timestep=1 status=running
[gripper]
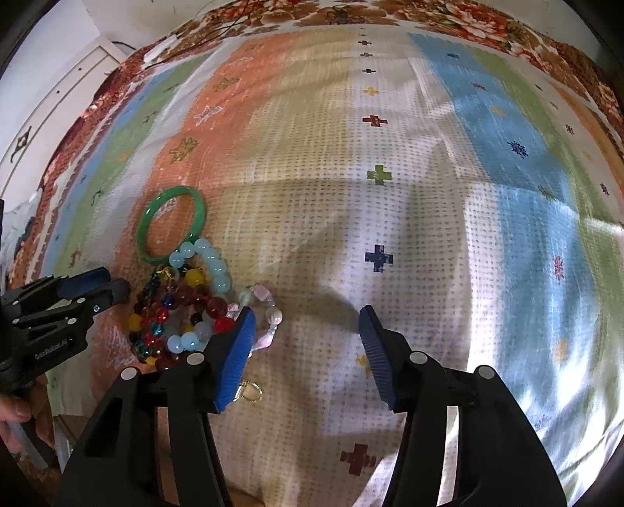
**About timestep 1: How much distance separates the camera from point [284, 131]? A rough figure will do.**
About 18 cm

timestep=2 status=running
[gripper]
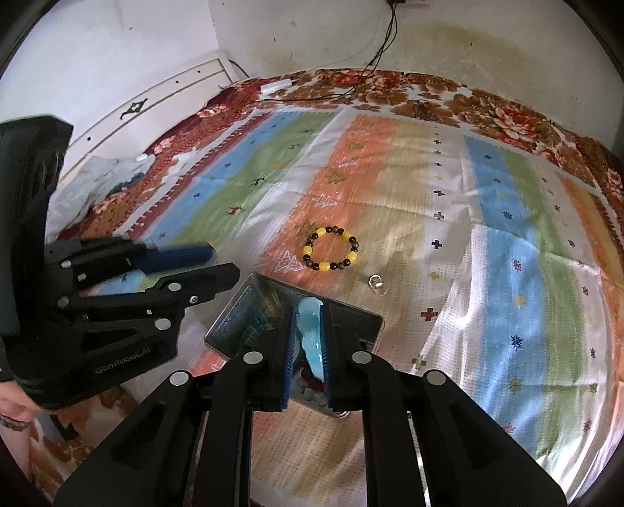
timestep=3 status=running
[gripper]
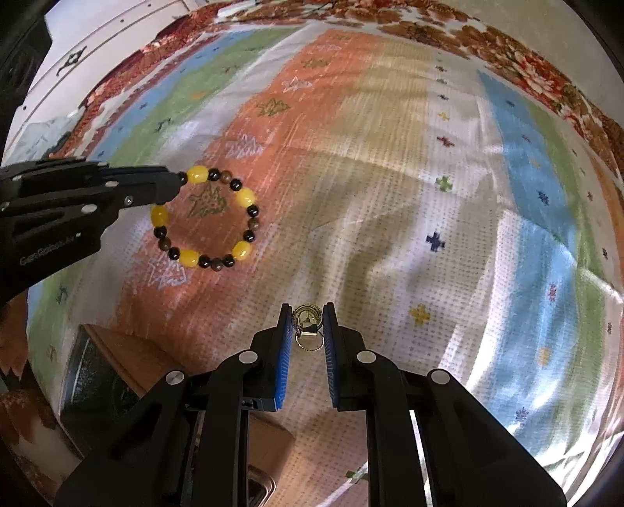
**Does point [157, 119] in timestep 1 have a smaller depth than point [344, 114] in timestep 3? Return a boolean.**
False

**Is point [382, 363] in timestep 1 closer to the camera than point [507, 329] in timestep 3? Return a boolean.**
True

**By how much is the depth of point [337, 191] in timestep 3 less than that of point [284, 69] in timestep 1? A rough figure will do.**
5 cm

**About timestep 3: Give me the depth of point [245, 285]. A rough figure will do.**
About 16 cm

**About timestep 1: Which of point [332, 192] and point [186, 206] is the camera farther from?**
Point [186, 206]

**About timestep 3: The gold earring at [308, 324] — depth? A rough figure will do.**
About 12 cm

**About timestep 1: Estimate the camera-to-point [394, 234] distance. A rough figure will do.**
About 13 cm

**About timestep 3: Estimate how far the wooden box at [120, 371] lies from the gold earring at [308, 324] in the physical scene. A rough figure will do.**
About 11 cm

